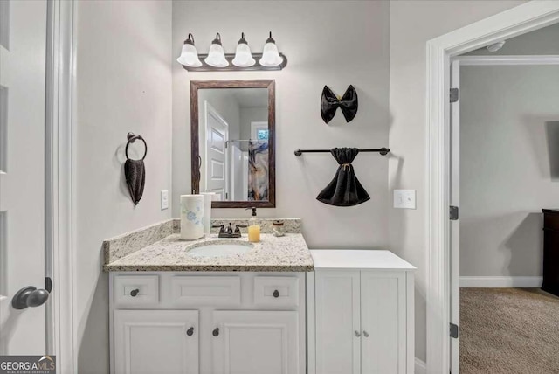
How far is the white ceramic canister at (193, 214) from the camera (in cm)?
143.3
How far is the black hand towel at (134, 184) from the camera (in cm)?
119.7
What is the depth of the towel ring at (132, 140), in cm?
118.1
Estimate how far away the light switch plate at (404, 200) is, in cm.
151.7
